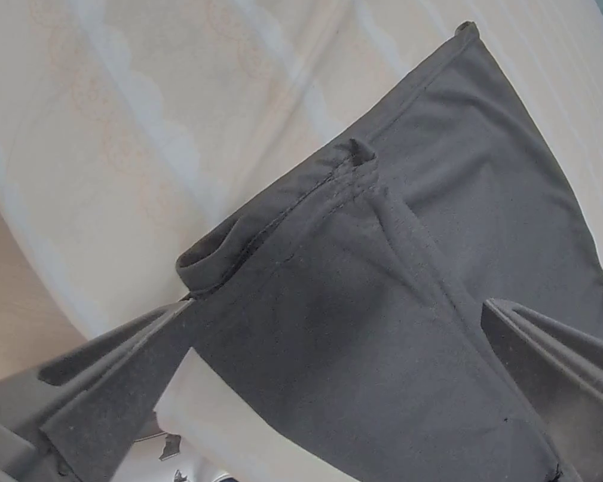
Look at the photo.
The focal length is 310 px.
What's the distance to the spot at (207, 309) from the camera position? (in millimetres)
135
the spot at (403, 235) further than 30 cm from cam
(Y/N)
N
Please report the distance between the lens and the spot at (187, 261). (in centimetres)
13
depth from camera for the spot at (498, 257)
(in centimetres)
20
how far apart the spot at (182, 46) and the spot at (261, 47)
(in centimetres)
4
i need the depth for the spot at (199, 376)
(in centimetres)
14
